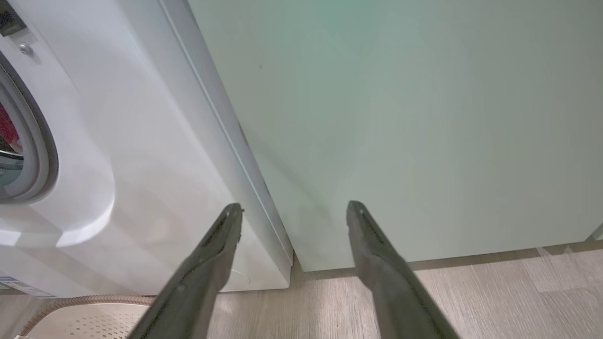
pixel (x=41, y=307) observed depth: 0.562 meters
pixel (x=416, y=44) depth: 0.171 meters
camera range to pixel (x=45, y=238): 0.352 meters
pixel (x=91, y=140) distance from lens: 0.235 meters
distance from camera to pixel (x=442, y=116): 0.211 meters
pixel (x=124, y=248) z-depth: 0.347 meters
